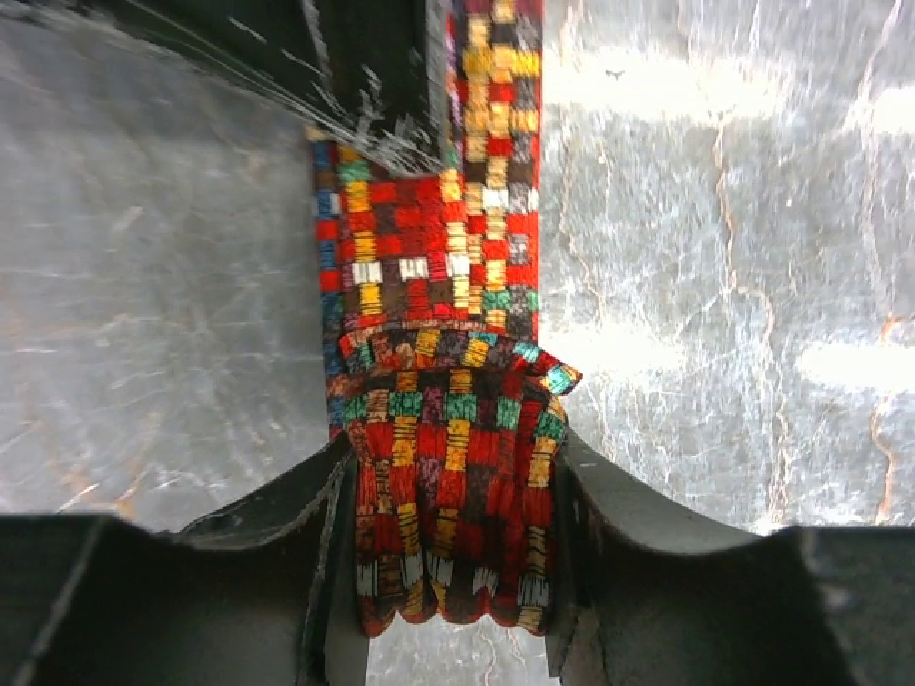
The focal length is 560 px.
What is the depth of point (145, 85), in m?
0.156
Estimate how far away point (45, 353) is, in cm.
17.6
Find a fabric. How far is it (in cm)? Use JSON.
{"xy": [443, 389], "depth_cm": 11.5}
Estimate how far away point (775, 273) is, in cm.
18.4
